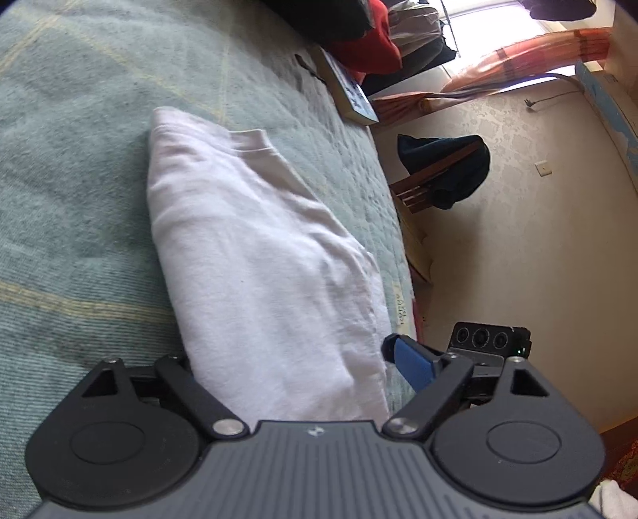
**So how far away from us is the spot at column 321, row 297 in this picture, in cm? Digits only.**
20.9

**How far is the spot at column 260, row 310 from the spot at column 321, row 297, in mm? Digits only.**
72

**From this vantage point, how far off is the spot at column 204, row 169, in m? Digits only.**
0.140

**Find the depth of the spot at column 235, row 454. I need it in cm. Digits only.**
5.1

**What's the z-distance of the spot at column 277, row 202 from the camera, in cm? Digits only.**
20.4

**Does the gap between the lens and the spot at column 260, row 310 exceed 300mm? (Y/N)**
N

